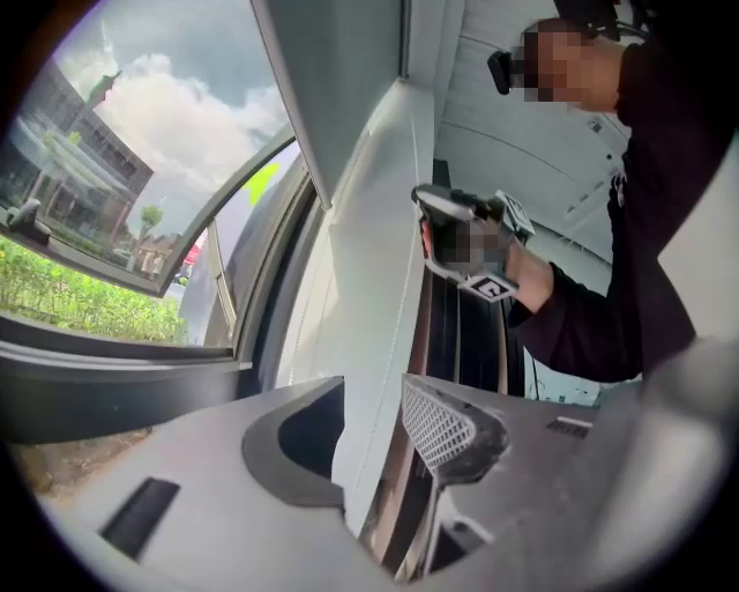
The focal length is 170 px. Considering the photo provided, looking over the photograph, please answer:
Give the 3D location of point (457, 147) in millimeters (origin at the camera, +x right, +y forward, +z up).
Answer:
(803, 1220, 1366)

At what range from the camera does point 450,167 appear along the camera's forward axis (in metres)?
1.432

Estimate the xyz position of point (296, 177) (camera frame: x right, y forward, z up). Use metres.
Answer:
(-0.169, 0.333, 0.267)

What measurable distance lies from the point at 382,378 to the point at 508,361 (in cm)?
42.5

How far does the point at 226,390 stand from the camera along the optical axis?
212 mm

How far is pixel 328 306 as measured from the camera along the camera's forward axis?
1.081ft

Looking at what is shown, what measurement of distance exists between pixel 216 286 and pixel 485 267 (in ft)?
1.571

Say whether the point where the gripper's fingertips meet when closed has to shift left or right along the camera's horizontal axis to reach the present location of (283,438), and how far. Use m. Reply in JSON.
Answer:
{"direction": "left", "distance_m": 0.042}

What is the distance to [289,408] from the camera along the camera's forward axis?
6.5cm

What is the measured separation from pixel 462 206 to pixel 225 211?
0.578m

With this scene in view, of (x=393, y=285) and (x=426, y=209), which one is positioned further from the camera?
(x=393, y=285)

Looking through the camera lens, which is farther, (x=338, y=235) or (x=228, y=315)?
(x=338, y=235)

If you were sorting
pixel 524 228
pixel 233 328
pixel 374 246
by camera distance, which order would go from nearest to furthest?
1. pixel 524 228
2. pixel 233 328
3. pixel 374 246

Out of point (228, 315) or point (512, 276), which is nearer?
point (512, 276)

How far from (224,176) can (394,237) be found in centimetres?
47.6

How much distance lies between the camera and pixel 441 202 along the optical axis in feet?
0.645

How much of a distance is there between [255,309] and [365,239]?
0.830 ft

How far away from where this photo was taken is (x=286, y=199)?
1.029ft

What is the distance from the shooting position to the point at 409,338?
0.307 meters

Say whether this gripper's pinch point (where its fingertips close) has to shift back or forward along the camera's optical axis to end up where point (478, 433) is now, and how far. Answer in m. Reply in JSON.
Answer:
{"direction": "back", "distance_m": 0.067}

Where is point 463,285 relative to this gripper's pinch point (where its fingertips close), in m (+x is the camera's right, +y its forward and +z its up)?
(0.121, 0.115, 0.068)

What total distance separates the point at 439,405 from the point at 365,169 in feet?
1.756

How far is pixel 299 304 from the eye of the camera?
0.333 meters

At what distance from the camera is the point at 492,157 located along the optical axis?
1.172 metres

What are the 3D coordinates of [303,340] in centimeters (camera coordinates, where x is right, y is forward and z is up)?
(-12.9, 31.5, -8.7)

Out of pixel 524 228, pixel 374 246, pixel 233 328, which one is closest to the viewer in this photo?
pixel 524 228

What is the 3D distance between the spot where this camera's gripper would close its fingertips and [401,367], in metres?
0.205
